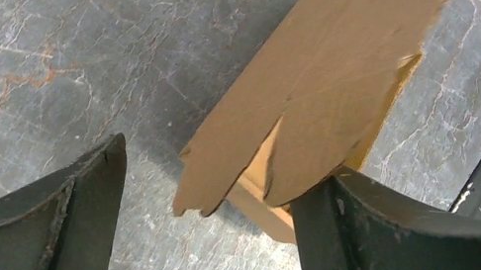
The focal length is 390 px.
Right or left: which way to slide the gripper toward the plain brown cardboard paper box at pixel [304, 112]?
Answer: Relative to the end effector, the plain brown cardboard paper box at pixel [304, 112] falls on the right.
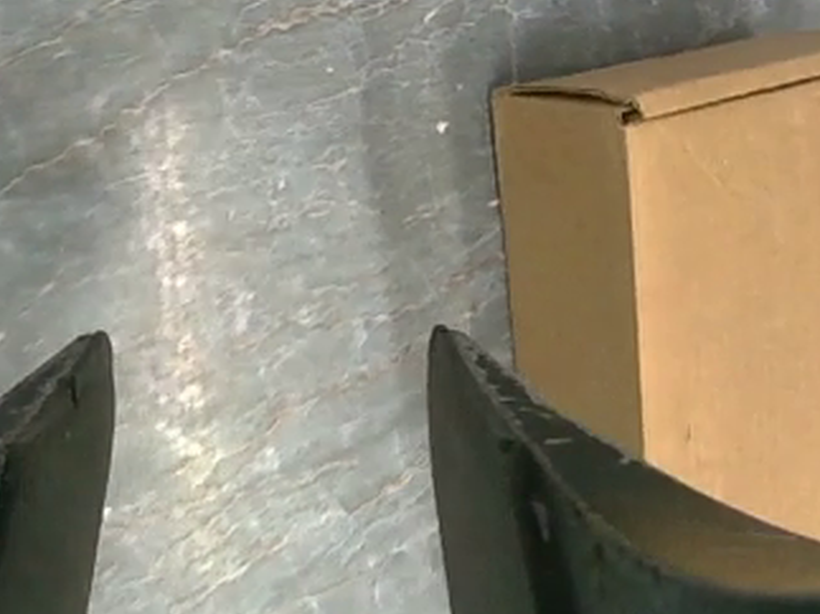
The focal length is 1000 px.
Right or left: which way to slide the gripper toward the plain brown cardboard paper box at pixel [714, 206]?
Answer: Relative to the end effector, the plain brown cardboard paper box at pixel [714, 206] falls on the right.
